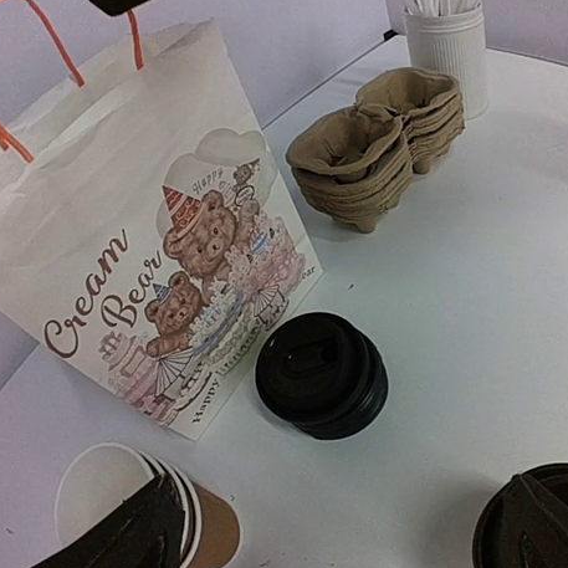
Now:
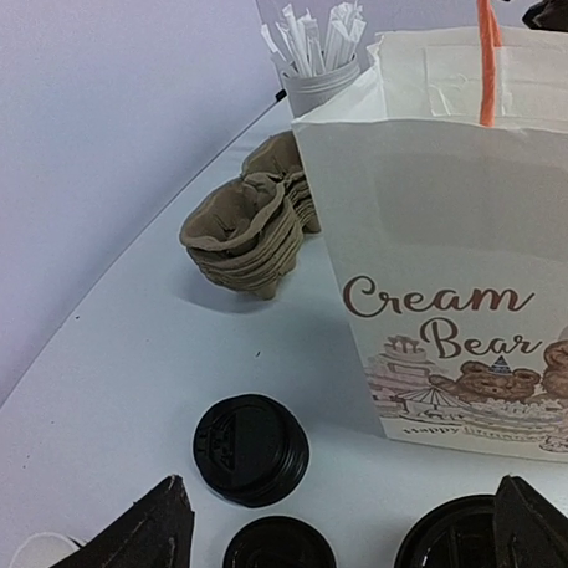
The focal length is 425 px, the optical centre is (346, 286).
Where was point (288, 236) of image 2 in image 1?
[400, 172]
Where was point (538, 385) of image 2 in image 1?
moved
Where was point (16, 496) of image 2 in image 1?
[73, 399]
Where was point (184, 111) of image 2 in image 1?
[293, 36]
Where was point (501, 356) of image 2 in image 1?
moved
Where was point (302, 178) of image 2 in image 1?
[423, 116]
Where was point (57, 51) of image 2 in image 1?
out of view
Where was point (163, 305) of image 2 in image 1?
hidden
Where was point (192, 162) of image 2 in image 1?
[294, 87]
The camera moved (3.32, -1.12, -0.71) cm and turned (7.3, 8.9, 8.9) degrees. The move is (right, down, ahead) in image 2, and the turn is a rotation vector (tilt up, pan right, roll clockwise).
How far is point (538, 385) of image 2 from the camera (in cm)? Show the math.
In image 1: it moved, so can't triangulate
Depth by eye ≈ 19.9 cm
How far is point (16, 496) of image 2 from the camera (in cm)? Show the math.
In image 1: (73, 399)
Lens distortion: too large to triangulate
Depth by eye ≈ 34.0 cm
